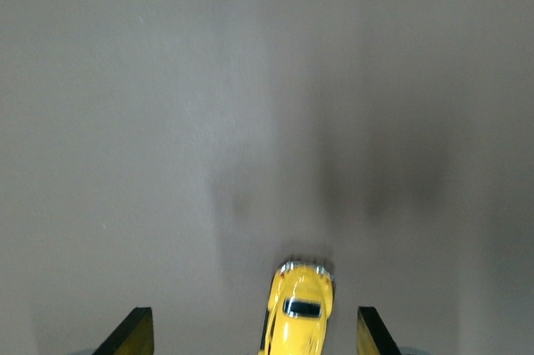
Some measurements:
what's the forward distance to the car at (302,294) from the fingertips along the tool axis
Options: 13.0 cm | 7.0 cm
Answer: 7.0 cm
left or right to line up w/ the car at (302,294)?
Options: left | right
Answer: right
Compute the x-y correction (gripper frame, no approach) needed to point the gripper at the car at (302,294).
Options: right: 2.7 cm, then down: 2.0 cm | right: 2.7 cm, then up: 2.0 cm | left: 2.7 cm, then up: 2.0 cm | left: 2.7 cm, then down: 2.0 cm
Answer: right: 2.7 cm, then down: 2.0 cm
